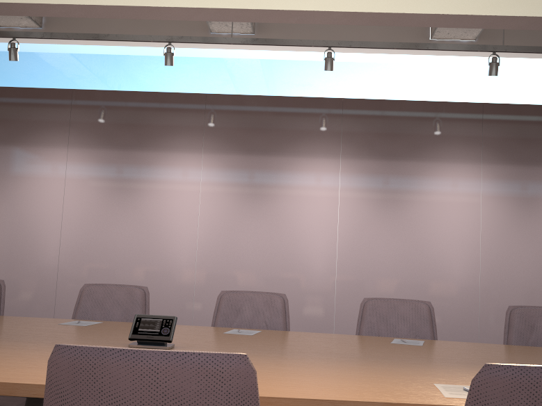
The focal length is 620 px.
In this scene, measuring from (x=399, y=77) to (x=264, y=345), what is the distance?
5006 millimetres

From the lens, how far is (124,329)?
343 cm

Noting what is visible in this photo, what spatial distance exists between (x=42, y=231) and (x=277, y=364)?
525cm

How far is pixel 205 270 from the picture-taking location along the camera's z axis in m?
6.85

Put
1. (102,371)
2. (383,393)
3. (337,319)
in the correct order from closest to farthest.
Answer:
(102,371) → (383,393) → (337,319)

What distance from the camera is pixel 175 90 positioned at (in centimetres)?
743

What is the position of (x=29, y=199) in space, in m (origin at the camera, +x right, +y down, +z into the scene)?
(-2.75, -0.04, 7.06)

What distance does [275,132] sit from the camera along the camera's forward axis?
6.96 m

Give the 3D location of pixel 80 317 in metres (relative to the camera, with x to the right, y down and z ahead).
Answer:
(-1.29, 0.77, 4.18)

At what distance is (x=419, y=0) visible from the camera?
2849mm

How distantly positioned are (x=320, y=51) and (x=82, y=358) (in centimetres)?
640

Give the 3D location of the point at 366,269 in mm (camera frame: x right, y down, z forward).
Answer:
(1045, 728, 6744)

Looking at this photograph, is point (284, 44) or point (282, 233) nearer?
point (284, 44)

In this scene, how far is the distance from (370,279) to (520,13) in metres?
4.18

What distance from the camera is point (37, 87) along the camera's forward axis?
7.54 m

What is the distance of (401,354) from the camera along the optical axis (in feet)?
9.56

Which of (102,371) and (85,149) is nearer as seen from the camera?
(102,371)

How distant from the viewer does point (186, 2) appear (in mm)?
3015

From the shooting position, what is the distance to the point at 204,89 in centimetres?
740

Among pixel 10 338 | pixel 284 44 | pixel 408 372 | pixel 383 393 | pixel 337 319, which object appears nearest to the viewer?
pixel 383 393

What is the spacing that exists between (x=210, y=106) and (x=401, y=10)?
168 inches

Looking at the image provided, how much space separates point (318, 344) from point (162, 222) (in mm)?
4091

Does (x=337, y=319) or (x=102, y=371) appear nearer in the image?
(x=102, y=371)
